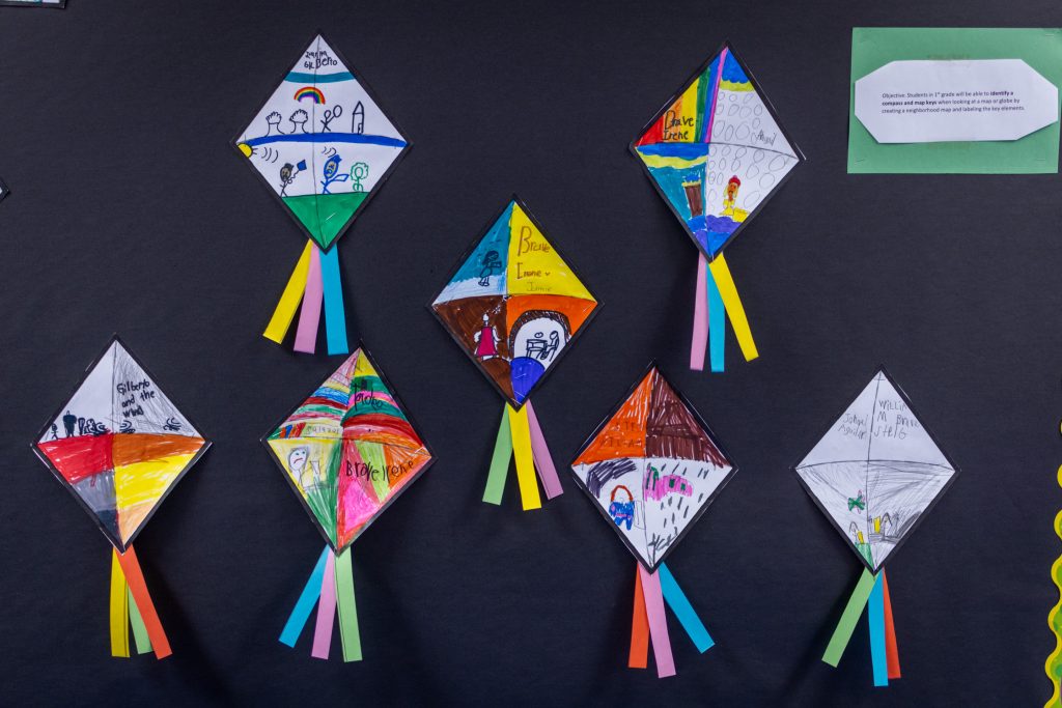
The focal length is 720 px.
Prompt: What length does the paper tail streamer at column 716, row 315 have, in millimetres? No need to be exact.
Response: 125 mm

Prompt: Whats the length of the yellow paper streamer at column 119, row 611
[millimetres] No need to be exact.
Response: 115 mm

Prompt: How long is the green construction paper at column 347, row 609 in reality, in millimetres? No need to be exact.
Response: 118 mm

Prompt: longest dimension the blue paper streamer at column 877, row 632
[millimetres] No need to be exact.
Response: 121 mm

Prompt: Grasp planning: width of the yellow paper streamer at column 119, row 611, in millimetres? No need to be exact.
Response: 20 mm

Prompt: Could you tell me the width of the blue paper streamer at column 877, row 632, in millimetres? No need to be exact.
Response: 15 mm

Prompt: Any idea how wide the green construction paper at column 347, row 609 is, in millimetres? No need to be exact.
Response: 21 mm

